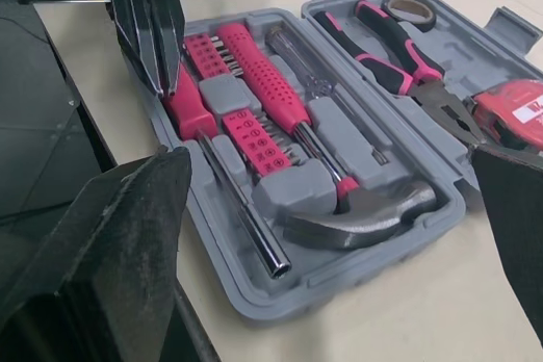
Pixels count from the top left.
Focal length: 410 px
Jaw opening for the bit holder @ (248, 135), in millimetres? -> ~18mm
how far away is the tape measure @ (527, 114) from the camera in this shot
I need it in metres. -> ~0.240m
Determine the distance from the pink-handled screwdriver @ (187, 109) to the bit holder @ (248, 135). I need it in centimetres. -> ~3.5cm
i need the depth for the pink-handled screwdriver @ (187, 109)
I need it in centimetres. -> ~21.8cm
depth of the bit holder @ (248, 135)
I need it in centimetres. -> ~21.8cm
